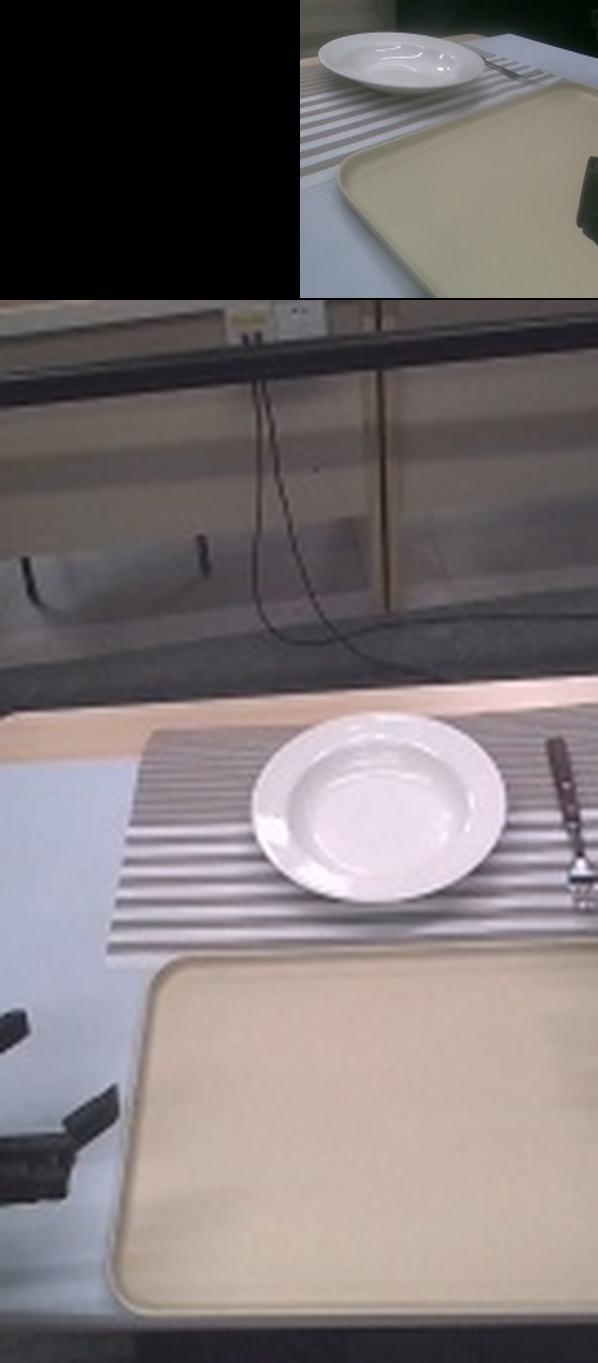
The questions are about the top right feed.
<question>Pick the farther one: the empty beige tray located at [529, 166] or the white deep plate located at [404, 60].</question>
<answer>the white deep plate</answer>
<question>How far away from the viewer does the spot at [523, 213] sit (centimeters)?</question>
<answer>23.3 cm</answer>
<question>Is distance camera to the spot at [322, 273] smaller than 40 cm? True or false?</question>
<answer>true</answer>
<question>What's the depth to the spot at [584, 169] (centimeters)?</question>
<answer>29.5 cm</answer>
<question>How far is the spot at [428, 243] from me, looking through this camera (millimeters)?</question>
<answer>194 mm</answer>
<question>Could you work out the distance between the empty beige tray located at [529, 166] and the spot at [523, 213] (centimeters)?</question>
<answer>6.3 cm</answer>
